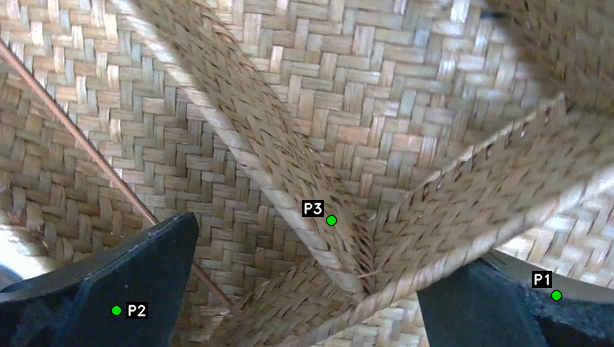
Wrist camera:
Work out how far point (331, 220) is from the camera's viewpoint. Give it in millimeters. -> 122 mm
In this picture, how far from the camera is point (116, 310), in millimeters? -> 86 mm
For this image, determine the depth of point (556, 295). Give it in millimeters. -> 67 mm
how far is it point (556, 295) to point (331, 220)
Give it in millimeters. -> 66 mm
